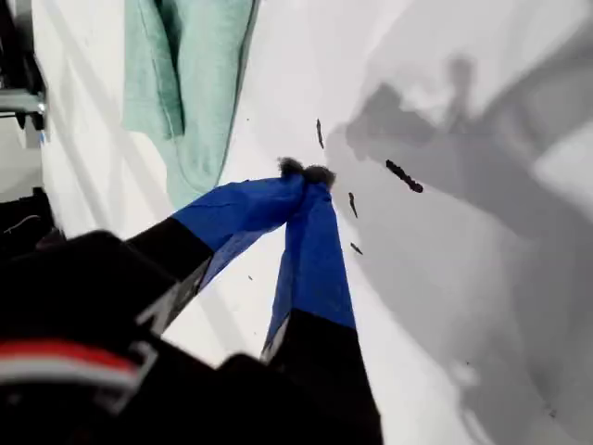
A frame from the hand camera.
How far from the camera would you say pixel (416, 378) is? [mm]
around 189 millimeters

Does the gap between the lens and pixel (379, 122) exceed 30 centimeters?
no

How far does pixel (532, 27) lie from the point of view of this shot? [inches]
around 5 inches

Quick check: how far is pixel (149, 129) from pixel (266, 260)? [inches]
around 5 inches

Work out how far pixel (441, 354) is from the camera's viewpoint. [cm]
around 18 centimeters

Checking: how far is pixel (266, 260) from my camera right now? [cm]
around 25 centimeters

